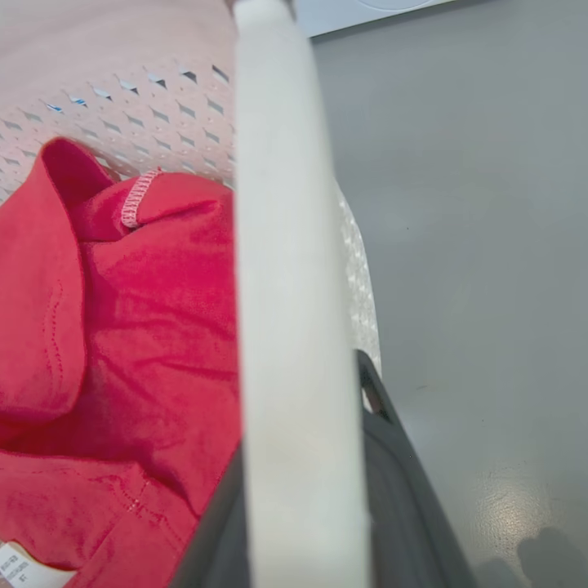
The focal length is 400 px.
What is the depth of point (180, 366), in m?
0.154
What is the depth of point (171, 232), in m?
0.147
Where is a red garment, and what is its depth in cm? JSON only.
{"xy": [84, 421], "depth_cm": 15.2}
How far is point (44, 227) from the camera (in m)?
0.152
